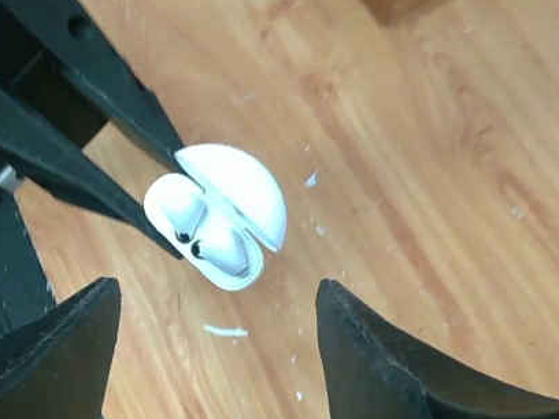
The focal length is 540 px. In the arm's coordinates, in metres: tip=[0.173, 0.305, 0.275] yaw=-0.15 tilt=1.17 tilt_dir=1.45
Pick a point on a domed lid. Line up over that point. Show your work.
Domed lid: at (224, 171)
Where the gripper would land: (257, 352)
Gap right in the picture ≈ 0.001 m
Gap up in the picture ≈ 0.041 m
Picture right, in the arm's axes = (cos(yaw), sin(yaw)) = (cos(-0.15), sin(-0.15)) = (0.989, -0.149)
Picture up, in the arm's axes = (-sin(yaw), cos(yaw)) = (0.149, 0.989)
Move = gap right * picture right + gap up * picture up = 0.001 * (0.989, -0.149) + 0.041 * (0.149, 0.989) = (0.007, 0.040) m
Goal = tip + move = (0.173, 0.305) + (0.007, 0.040) = (0.180, 0.345) m
Distance to move = sqrt(0.007^2 + 0.040^2) = 0.041 m
Lined up before the move (within 0.02 m)? 0.041 >= 0.02, so no
